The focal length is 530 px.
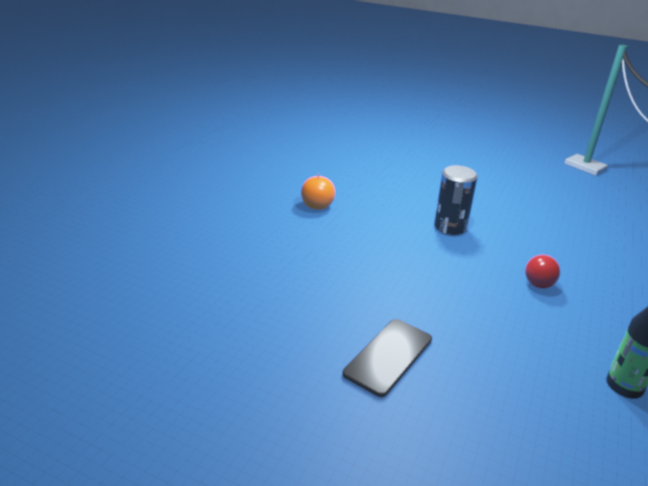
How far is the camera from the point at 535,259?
868mm

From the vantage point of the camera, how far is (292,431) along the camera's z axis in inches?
25.17

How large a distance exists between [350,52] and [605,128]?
1.09 metres

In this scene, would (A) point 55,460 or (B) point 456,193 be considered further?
(B) point 456,193

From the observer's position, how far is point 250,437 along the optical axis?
632 millimetres

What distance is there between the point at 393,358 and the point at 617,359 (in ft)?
0.97

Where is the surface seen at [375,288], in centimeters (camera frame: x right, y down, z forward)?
(8.5, 7.4, 87.7)

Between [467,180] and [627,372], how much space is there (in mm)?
422

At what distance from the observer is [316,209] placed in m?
1.08

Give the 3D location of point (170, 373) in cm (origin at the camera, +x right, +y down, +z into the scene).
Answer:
(-19.9, 17.0, 71.6)

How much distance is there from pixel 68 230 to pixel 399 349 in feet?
2.12

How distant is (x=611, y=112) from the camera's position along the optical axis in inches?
66.75

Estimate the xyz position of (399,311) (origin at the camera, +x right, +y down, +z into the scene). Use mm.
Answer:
(118, 107, 829)

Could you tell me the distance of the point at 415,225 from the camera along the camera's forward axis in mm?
1051

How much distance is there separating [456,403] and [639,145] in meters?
1.17

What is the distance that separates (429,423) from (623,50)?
98.7 cm

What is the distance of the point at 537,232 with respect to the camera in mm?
1041

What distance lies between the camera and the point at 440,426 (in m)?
0.65

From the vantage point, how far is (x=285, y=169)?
1.25 metres
